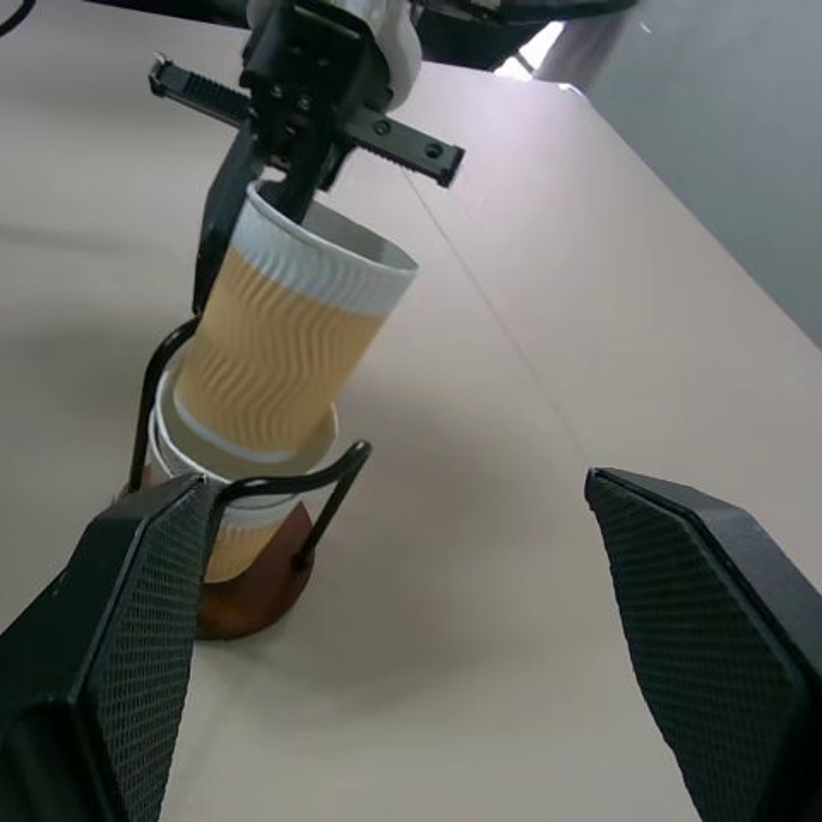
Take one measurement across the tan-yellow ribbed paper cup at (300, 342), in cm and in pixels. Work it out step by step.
Real size ≈ 5.6 cm
Edge pixels: (211, 294), (351, 370)
Size in pixels = √((351 - 211)² + (370 - 294)²) = 159 px
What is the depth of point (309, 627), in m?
0.34
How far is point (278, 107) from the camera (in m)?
0.23
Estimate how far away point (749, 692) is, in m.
0.07
